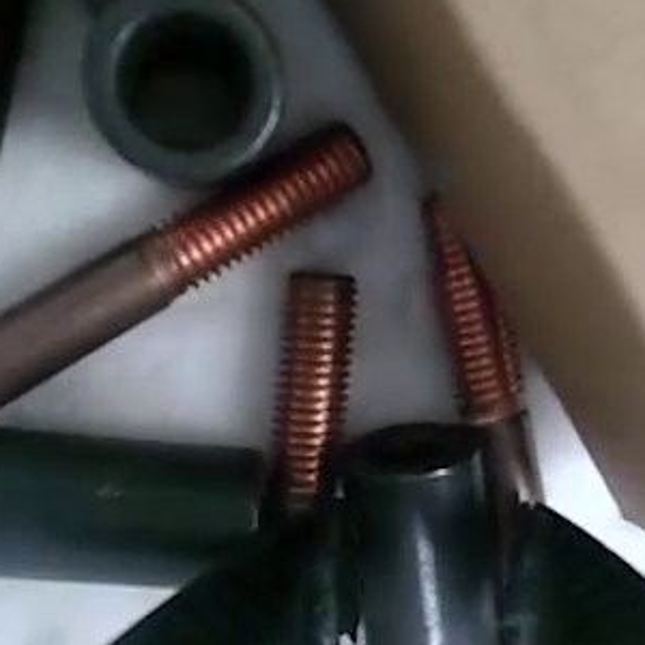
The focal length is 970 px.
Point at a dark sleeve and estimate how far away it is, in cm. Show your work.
Position in the image: (426, 609)
Edge pixels: (359, 578), (497, 562)
Span in pixels = √((497 - 359)² + (578 - 562)²) = 139 px
Actual span ≈ 1.7 cm
Depth = focal length · actual span / span in pixels = 970 · 1.7 / 139 = 11.9 cm
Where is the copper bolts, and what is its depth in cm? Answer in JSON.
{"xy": [59, 340], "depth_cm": 10.5}
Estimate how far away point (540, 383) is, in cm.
13.0
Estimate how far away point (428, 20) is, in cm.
7.7
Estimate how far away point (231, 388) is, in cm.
12.3
